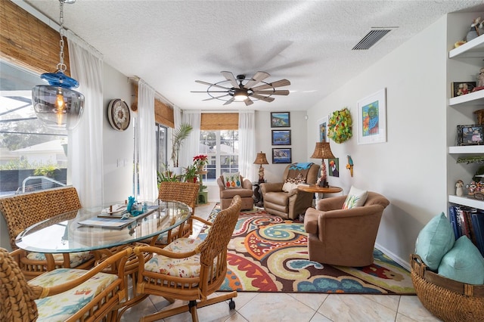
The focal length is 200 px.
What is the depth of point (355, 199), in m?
2.465
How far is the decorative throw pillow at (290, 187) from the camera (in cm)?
452.0
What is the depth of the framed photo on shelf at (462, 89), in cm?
184.0
